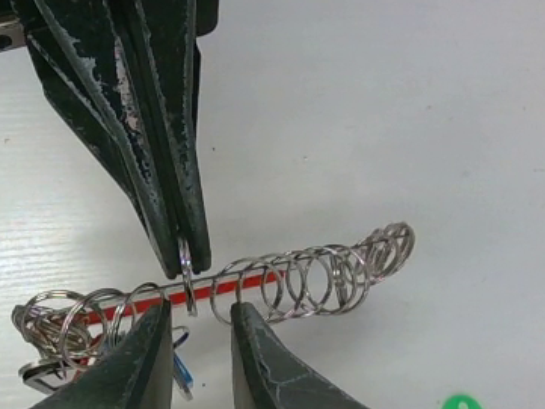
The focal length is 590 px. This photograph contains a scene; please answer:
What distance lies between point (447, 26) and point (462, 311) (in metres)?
0.172

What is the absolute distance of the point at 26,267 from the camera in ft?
0.905

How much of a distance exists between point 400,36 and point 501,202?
0.369 feet

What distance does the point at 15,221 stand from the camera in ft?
0.928

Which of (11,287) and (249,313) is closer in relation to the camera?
(249,313)

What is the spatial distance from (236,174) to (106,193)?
6.8 centimetres

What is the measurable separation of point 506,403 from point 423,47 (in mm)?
203

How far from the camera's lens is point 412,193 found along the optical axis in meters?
0.327

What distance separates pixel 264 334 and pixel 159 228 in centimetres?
4.5

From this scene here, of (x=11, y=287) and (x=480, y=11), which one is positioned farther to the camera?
(x=480, y=11)

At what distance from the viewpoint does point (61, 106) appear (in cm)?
17.7

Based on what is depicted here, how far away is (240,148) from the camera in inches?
12.55

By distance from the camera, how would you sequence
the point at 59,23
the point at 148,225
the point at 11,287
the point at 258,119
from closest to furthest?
the point at 59,23, the point at 148,225, the point at 11,287, the point at 258,119

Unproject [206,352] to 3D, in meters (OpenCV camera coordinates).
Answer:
(-0.032, 0.071, 0.279)

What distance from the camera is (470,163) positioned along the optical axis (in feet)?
1.116

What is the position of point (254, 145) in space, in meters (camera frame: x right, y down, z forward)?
(-0.010, -0.031, 0.320)

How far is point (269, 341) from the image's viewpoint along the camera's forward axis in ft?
0.368

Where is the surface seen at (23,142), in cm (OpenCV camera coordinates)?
(-13.0, -3.2, 29.8)

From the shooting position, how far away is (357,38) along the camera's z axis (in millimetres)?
356

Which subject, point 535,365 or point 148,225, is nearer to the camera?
point 148,225

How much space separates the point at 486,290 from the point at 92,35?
0.254m

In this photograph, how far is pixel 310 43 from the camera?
0.350 m

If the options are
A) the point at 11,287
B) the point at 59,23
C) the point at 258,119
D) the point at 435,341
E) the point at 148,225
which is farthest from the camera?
the point at 258,119
